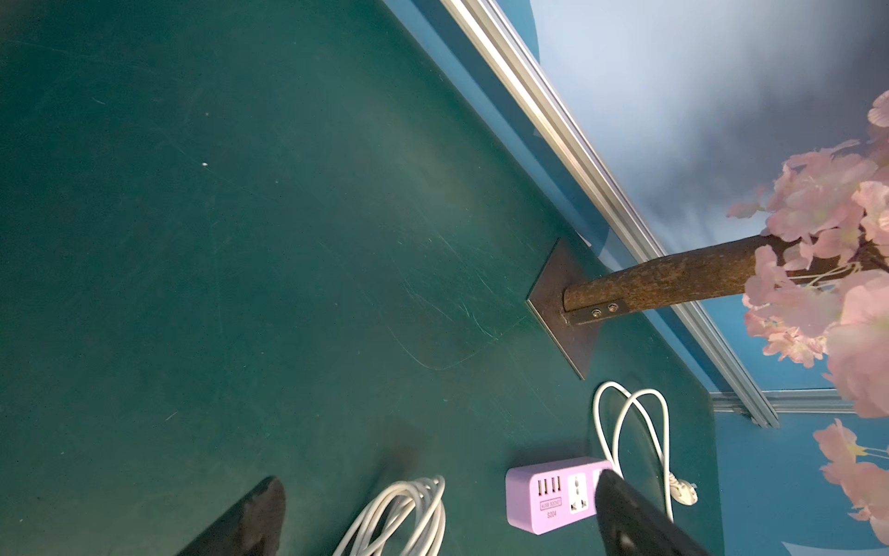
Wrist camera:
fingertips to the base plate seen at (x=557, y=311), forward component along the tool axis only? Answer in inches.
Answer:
Approx. 11.9 in.
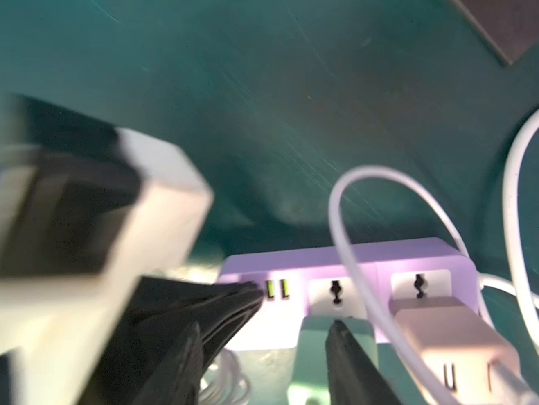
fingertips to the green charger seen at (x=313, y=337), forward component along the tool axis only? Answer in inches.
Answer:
Approx. 1.3 in.
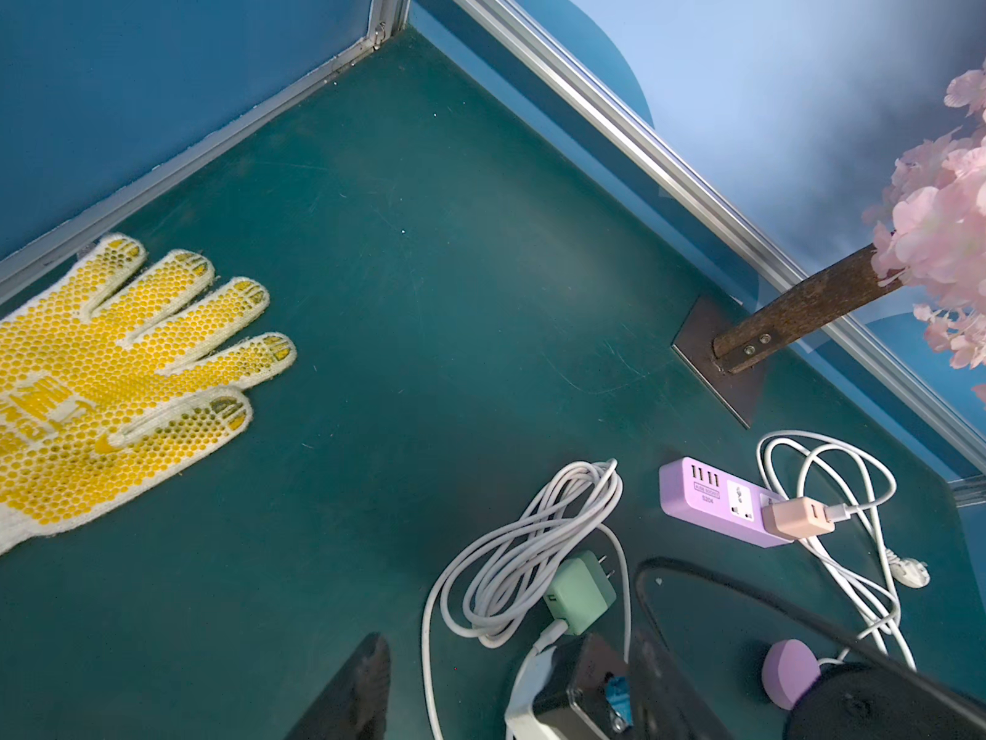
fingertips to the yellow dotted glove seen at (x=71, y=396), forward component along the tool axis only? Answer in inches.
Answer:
Approx. 5.7 in.
